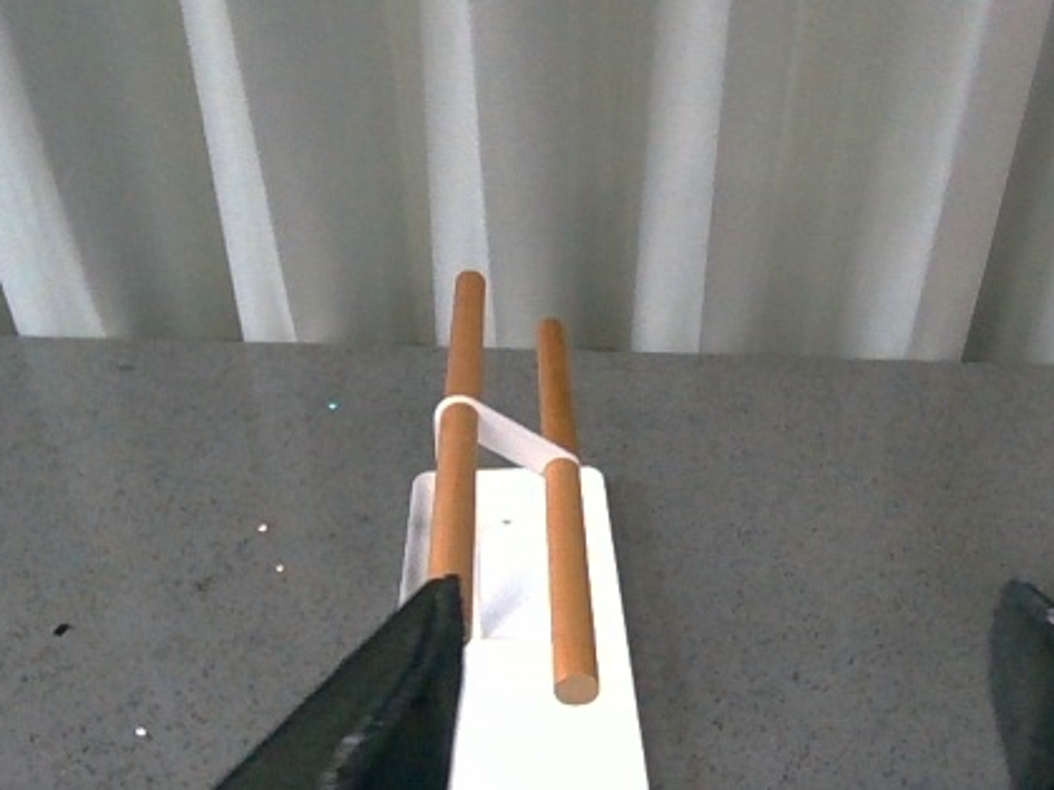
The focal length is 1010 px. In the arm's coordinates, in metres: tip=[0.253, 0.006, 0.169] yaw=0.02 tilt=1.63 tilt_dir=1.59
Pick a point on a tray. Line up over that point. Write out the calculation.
Tray: at (539, 773)
Going straight down, the gripper lands: below the picture
Gap right in the picture ≈ -0.037 m
Gap up in the picture ≈ 0.225 m
Picture right, in the arm's axes = (cos(yaw), sin(yaw)) = (cos(0.02), sin(0.02)) = (1.000, 0.020)
Picture up, in the arm's axes = (-sin(yaw), cos(yaw)) = (-0.020, 1.000)
Move = gap right · picture right + gap up · picture up = -0.037 · (1.000, 0.020) + 0.225 · (-0.020, 1.000) = (-0.041, 0.224) m
Goal = tip + move = (0.253, 0.006) + (-0.041, 0.224) = (0.212, 0.230) m
Length of the move = √((-0.041)² + 0.224²) = 0.228 m
Lined up to begin with (within 0.02 m)? 0.228 ≥ 0.02, so no
